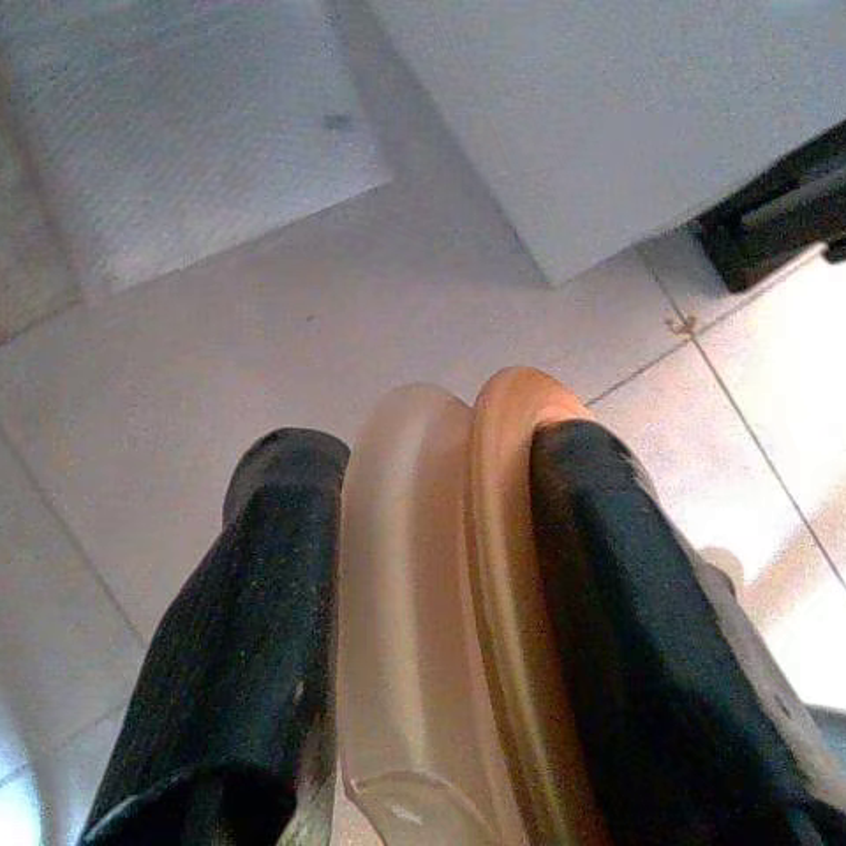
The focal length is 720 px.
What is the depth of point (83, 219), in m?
0.638
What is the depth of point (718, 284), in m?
0.696
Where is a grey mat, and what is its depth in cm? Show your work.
Position in the image: (184, 126)
Opposite edges: (36, 156), (339, 45)
Size in the image = sqrt((339 - 36)**2 + (156 - 45)**2) = 323 px
Real size ~ 29.3 cm
Depth = focal length * real size / size in the image = 720 * 29.3 / 323 = 65.3 cm
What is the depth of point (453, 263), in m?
0.669
